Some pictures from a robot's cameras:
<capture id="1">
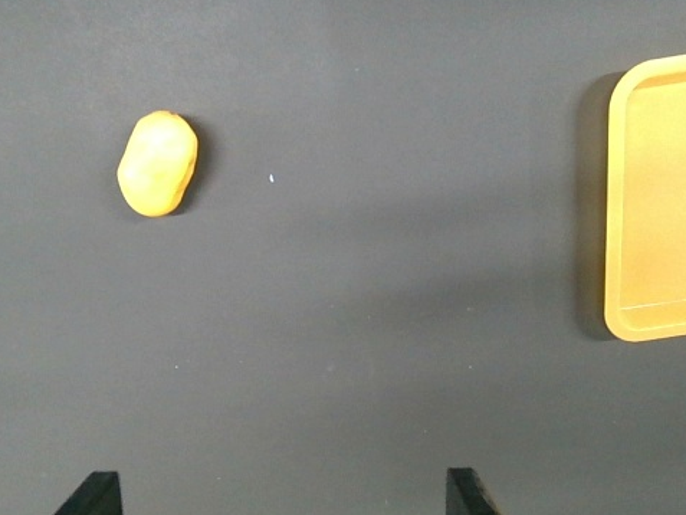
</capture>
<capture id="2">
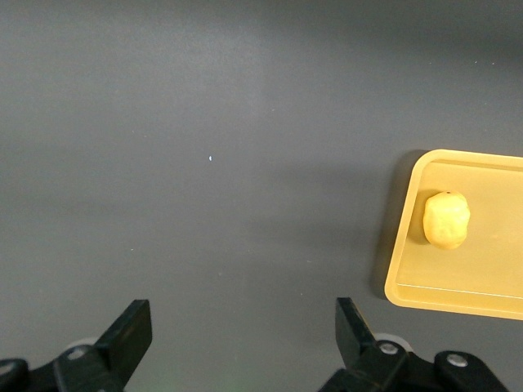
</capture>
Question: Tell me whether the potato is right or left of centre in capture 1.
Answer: left

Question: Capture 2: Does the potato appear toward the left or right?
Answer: right

